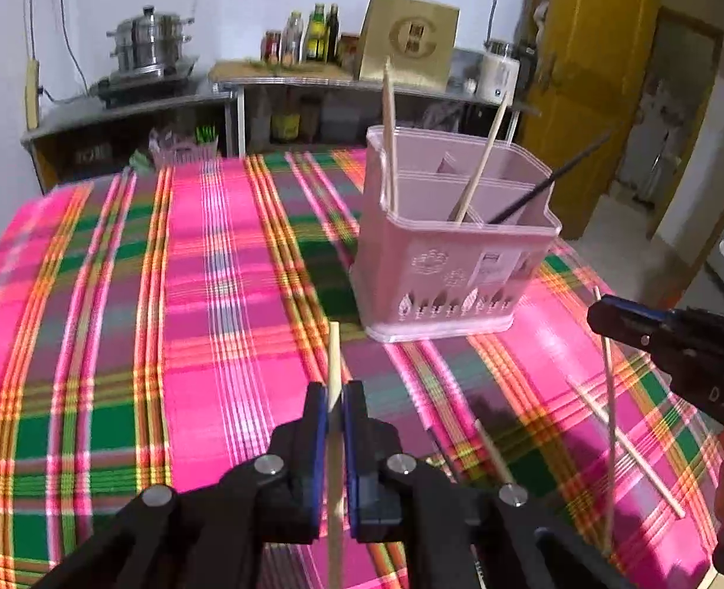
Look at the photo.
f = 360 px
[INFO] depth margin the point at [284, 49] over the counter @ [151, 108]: 14.7 inches.
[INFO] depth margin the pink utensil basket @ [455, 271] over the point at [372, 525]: 7.6 inches.
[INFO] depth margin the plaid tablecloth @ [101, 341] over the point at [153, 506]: 7.3 inches.
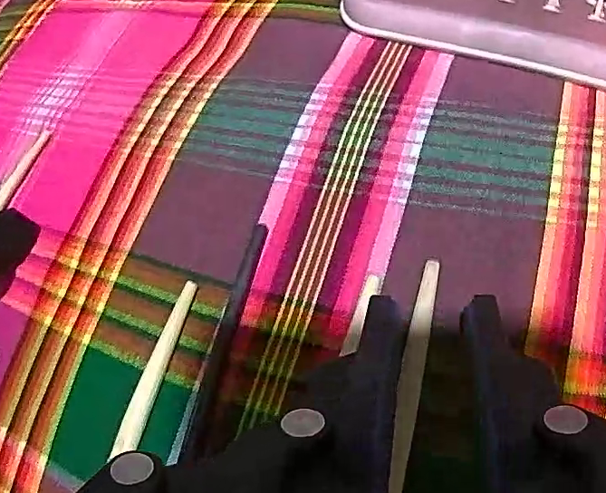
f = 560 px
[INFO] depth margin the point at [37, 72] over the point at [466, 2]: 3.0 inches.
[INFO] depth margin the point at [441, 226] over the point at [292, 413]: 2.1 inches.
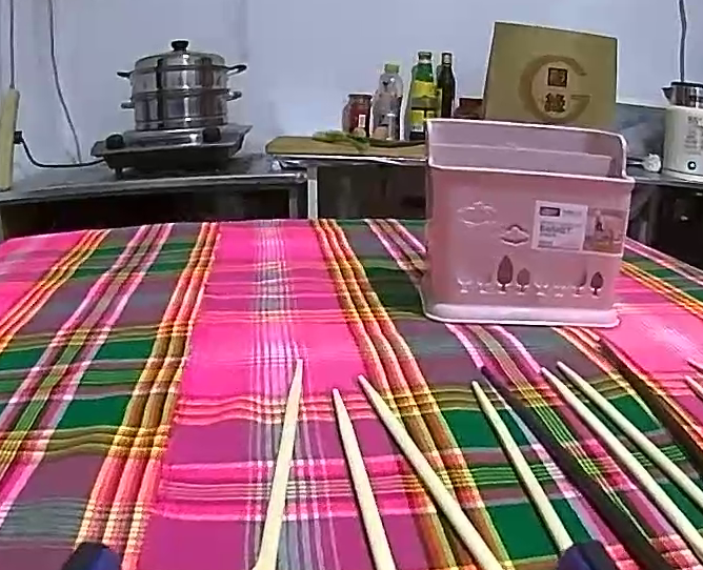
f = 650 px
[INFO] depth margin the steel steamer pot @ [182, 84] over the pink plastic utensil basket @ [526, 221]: 39.0 inches.
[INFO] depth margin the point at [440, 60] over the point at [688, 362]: 52.3 inches.
